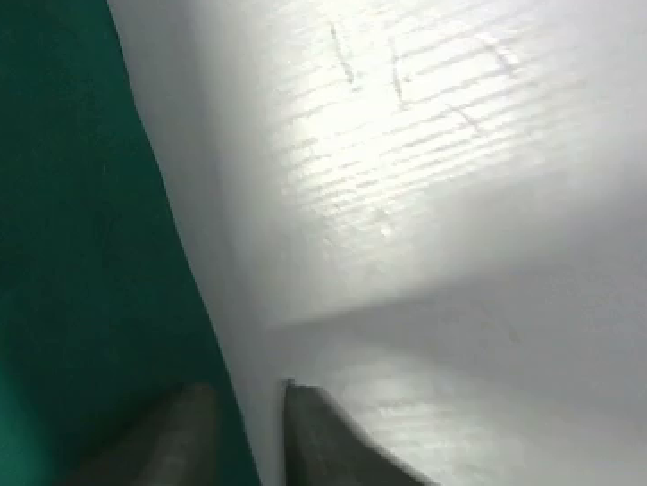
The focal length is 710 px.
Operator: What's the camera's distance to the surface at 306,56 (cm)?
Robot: 15.1 cm
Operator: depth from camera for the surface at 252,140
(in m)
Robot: 0.160 m
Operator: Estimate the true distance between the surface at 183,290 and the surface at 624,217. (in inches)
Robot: 3.5 in
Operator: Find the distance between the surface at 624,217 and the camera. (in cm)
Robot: 13.9 cm
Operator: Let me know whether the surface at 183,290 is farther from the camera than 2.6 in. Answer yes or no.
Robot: Yes
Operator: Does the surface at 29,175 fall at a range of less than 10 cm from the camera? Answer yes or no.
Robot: No
